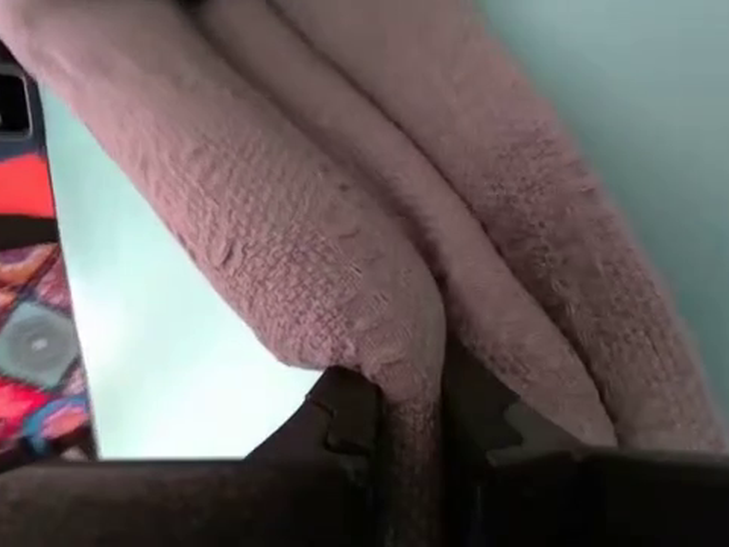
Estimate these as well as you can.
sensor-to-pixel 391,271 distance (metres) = 0.094
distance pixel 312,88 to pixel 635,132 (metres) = 0.077
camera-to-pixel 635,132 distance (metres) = 0.109
